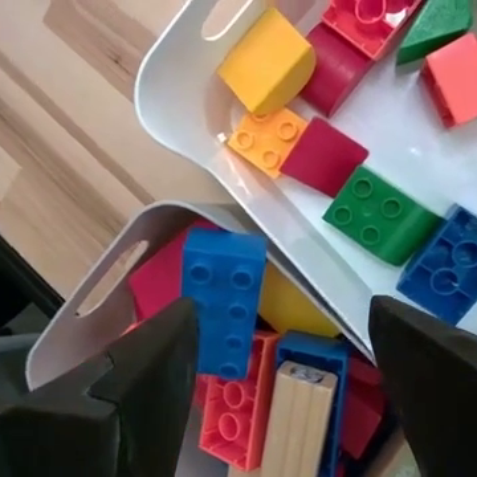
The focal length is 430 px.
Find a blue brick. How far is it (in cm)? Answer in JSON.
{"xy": [455, 266], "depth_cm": 20.1}
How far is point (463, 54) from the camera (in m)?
0.17
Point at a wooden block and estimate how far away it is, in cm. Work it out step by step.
Position in the image: (305, 384)
Opposite edges: (270, 417), (326, 430)
Span in the image = √((326 − 270)² + (430 − 417)²) = 57 px
Actual span ≈ 2.6 cm
Distance from the camera = focal length × actual span ÷ span in the image = 430 × 2.6 ÷ 57 = 19.6 cm
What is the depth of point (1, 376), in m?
1.48
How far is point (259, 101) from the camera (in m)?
0.19
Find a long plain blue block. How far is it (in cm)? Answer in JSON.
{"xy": [317, 351], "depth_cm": 19.8}
